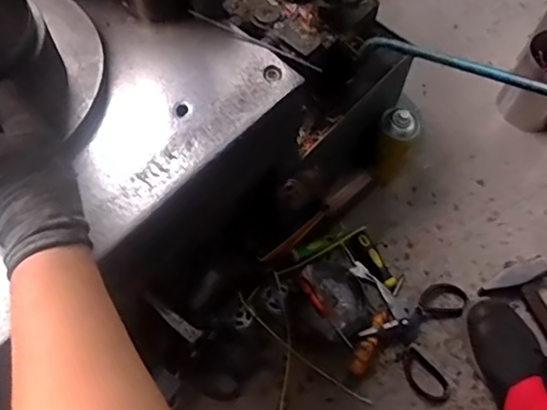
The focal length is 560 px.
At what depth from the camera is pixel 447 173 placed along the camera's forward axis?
1.041m

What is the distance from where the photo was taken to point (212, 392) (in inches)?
33.65

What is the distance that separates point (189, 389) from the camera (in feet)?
2.784

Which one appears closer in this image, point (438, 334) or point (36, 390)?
point (36, 390)

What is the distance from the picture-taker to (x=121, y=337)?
1.251 feet

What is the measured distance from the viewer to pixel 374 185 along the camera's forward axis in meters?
1.009

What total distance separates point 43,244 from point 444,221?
0.772m

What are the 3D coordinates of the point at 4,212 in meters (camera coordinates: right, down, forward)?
(-0.185, 0.004, 0.390)

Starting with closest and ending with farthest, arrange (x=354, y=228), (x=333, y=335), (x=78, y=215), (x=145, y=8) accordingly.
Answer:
1. (x=78, y=215)
2. (x=145, y=8)
3. (x=333, y=335)
4. (x=354, y=228)

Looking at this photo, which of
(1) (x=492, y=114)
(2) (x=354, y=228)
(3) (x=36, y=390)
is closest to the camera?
(3) (x=36, y=390)

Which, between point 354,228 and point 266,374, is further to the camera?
point 354,228

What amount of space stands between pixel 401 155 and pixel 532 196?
251 mm

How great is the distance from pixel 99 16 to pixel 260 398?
1.912 feet

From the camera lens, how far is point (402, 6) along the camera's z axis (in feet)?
4.170

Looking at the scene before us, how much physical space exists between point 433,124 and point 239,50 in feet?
1.949

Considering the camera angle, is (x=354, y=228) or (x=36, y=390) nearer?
(x=36, y=390)

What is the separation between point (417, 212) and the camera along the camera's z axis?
1.006m

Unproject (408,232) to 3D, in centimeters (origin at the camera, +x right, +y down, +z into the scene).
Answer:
(23.7, 4.7, 98.8)

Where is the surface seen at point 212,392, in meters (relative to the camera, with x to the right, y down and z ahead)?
(-0.090, 0.277, 0.855)

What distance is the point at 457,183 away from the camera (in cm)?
103.6

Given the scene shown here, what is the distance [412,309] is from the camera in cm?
92.4

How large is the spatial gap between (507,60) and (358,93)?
0.575 meters

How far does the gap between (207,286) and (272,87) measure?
1.288 feet
